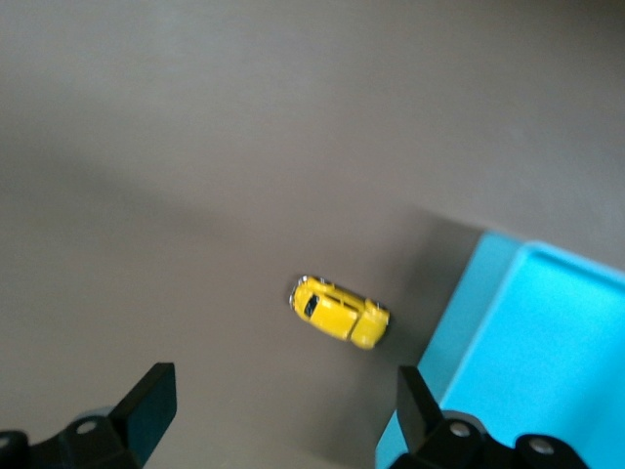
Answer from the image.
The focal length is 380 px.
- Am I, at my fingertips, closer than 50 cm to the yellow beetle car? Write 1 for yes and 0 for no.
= 1
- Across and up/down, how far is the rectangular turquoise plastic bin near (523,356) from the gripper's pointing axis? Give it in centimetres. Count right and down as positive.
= 24.5, 10.2
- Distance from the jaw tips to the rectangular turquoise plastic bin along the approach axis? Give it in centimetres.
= 24.0
